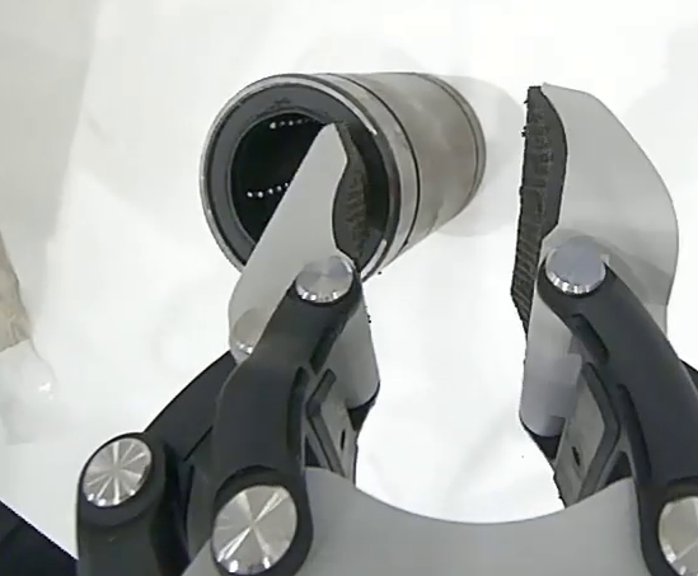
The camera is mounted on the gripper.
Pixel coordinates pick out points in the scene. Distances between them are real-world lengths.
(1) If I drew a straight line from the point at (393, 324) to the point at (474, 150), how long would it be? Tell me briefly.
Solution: Around 72 mm.
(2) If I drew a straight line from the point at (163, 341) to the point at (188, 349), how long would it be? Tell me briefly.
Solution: Around 12 mm.
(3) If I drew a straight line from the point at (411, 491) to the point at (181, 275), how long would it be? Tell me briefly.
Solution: Around 119 mm.
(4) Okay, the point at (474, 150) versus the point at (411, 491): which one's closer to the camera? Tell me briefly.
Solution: The point at (474, 150), I think.
